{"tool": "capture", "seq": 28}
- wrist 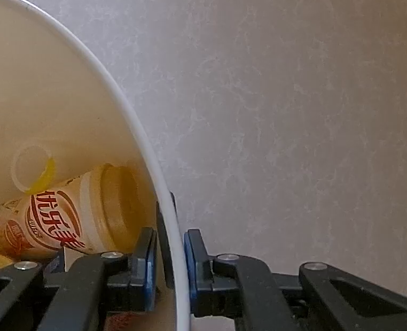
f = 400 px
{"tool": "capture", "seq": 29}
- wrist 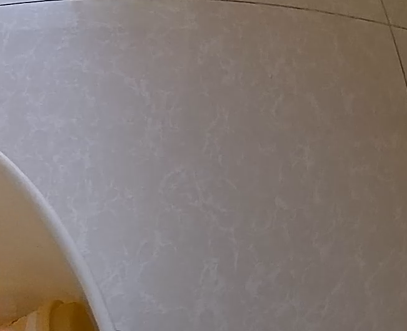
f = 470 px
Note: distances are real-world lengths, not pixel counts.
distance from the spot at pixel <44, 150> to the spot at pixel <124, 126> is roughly 3.0 in
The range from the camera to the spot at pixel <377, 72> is 19.2 in.
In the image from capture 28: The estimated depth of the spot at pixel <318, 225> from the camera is 14.5 in.
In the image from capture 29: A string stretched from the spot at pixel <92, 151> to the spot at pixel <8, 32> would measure 7.6 in.
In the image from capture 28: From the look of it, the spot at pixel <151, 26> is 15.8 in from the camera.
